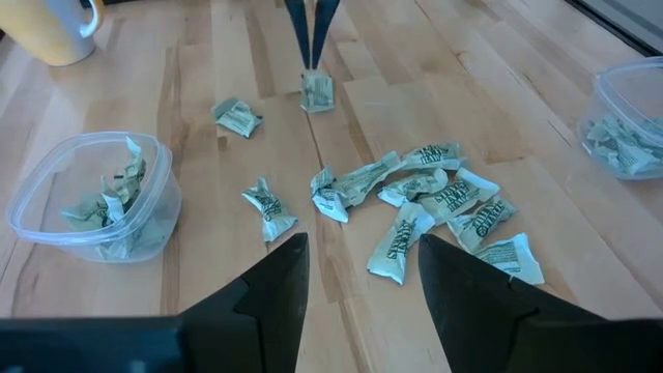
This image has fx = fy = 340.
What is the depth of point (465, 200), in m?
0.248
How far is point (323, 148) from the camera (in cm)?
29.6
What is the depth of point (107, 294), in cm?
22.5
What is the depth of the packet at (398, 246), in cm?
24.2
